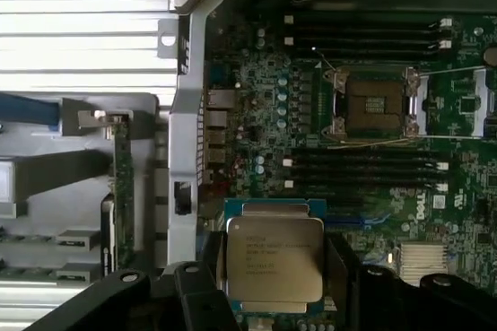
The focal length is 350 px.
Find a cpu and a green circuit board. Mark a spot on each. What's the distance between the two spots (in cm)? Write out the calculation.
Cpu: pixel (274, 257), depth ~ 13.5 cm
Green circuit board: pixel (420, 209), depth ~ 35.2 cm
Gap across the image ~ 16.6 cm
Depth gap = 35.2 - 13.5 = 21.7 cm
Distance = sqrt(gap across the image**2 + depth gap**2) = sqrt(16.6**2 + 21.7**2) = 27.3 cm
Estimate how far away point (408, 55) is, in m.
0.34
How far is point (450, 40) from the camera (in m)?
0.34
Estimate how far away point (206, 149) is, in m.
0.33
